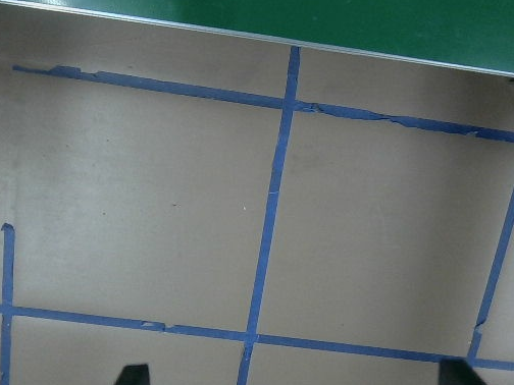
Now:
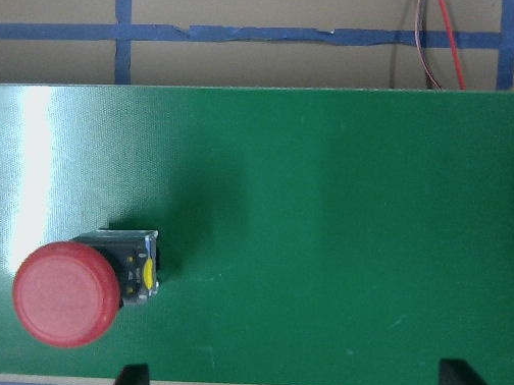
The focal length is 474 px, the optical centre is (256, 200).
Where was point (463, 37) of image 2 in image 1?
out of view
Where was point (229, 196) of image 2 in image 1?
out of view
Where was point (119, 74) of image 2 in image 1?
out of view
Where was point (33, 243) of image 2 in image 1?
out of view
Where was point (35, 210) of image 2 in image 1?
out of view
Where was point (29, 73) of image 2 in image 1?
out of view
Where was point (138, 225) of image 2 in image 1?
out of view
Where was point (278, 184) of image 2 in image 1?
out of view
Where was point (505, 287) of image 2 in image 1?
out of view
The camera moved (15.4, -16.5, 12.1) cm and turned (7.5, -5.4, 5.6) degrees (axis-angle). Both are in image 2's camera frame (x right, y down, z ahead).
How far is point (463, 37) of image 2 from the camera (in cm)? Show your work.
In image 1: out of view, so can't triangulate
Depth by eye: about 28.7 cm
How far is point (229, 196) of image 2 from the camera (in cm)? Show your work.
In image 1: out of view, so can't triangulate
Depth by eye: about 23.4 cm
